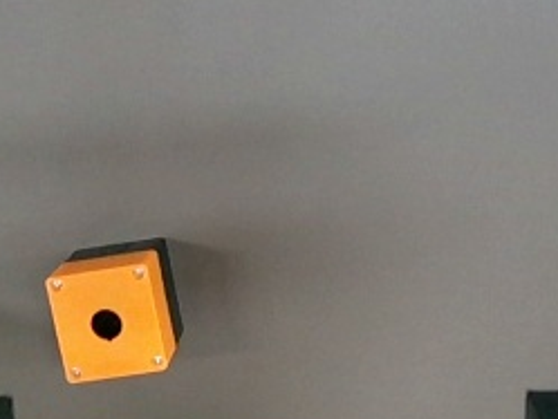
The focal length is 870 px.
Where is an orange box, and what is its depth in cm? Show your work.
Pixel: (110, 296)
Endpoints: (54, 320), (176, 303)
Size in the image = sqrt((176 - 54)^2 + (320 - 303)^2) = 123 px
True size: about 8.4 cm
Distance = focal length * true size / size in the image = 870 * 8.4 / 123 = 59.4 cm
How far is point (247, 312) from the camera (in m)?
0.654
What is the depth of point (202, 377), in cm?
66.2
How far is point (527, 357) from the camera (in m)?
0.654
